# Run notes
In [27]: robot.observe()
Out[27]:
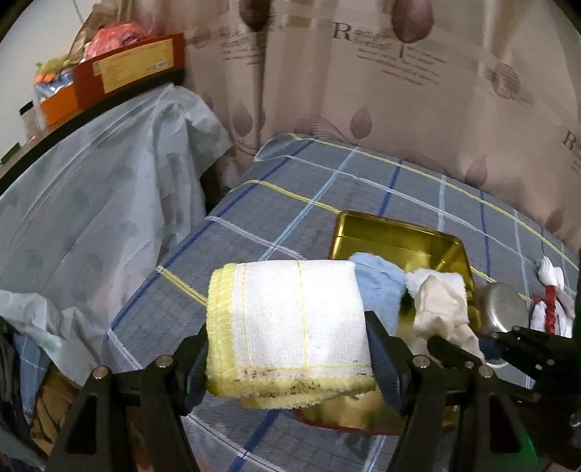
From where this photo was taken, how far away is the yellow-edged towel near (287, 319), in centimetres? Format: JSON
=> {"result_cm": 9.6}
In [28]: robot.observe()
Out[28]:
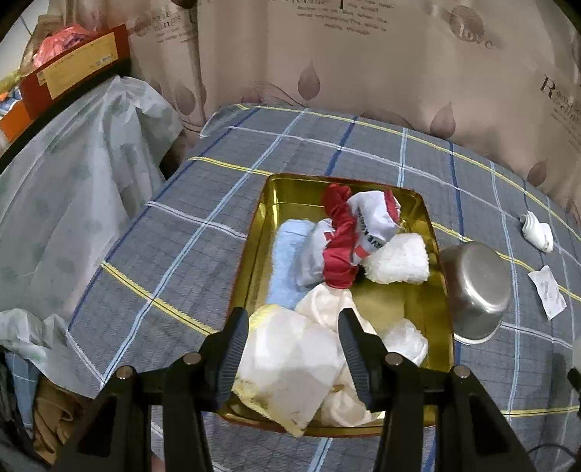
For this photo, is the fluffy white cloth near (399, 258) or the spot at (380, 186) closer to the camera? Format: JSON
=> {"result": "fluffy white cloth near (399, 258)"}
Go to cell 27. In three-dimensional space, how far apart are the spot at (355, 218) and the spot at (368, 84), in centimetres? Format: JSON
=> {"result_cm": 33.1}
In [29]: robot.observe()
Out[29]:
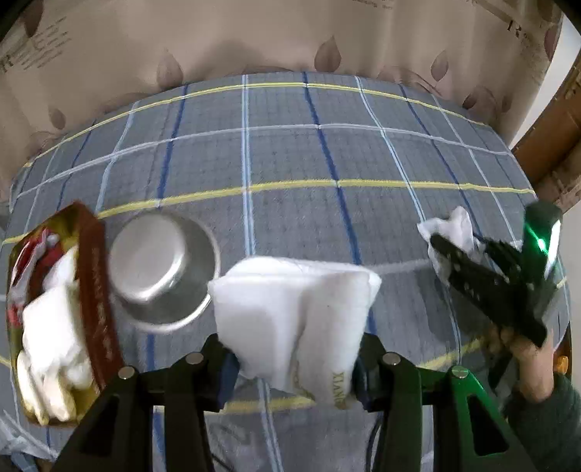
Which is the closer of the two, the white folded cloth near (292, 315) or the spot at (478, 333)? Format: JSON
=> {"result": "white folded cloth near (292, 315)"}
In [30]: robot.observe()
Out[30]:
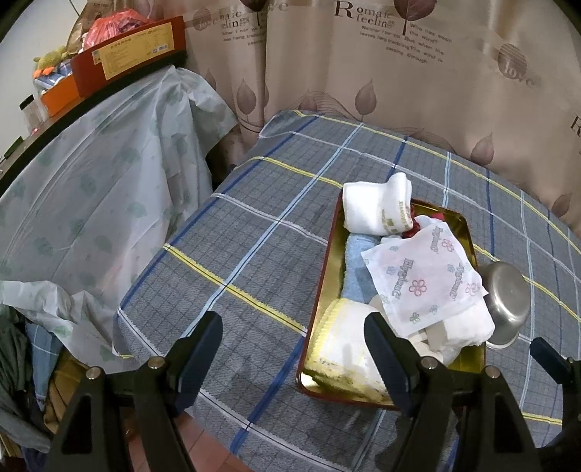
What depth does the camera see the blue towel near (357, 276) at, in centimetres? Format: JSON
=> {"result_cm": 22.5}
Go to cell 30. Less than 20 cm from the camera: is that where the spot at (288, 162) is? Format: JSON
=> {"result": false}
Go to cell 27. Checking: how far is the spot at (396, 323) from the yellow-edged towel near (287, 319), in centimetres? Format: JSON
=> {"result_cm": 16.0}
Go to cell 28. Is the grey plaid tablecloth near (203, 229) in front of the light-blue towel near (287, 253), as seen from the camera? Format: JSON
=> {"result": false}
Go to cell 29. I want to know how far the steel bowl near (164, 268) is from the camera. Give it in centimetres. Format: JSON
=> {"result_cm": 17.3}
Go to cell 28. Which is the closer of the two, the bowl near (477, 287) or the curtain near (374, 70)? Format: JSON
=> {"result": "bowl"}
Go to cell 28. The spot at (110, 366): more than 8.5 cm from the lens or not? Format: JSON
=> {"result": true}
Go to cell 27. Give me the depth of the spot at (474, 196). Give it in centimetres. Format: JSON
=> {"result_cm": 39.8}
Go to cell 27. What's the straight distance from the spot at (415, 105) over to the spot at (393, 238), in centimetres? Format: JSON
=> {"result_cm": 30.8}
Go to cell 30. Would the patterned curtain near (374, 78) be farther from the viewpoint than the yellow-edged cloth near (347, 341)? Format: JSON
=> {"result": true}
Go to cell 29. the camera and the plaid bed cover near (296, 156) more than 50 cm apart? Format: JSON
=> {"result": false}
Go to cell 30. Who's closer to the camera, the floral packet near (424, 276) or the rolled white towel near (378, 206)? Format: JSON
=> {"result": "floral packet"}
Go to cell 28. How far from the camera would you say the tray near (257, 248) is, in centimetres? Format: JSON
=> {"result_cm": 21.7}
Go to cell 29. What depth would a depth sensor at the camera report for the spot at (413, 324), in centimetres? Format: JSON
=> {"result_cm": 20.1}
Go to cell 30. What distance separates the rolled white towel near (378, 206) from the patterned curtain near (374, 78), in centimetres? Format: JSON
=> {"result_cm": 35.9}
